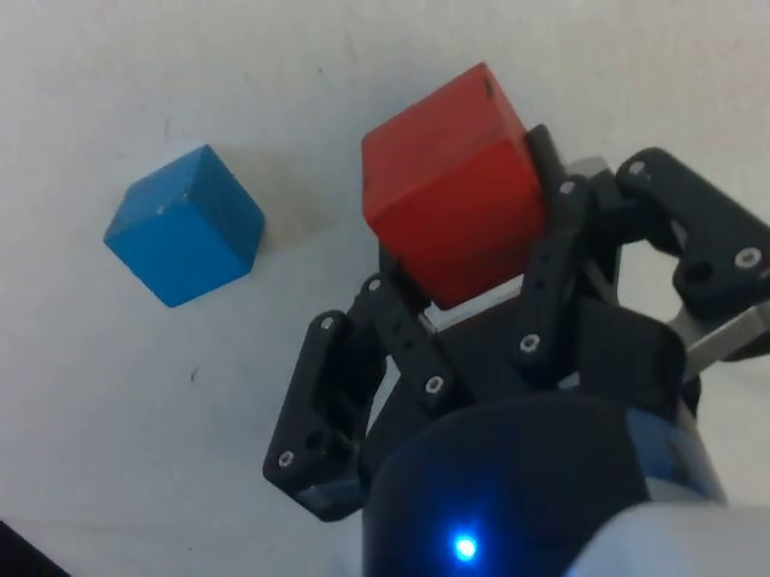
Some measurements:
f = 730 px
width of the blue cube in scene ... 3 in
the blue cube z distance from camera ... 13 in
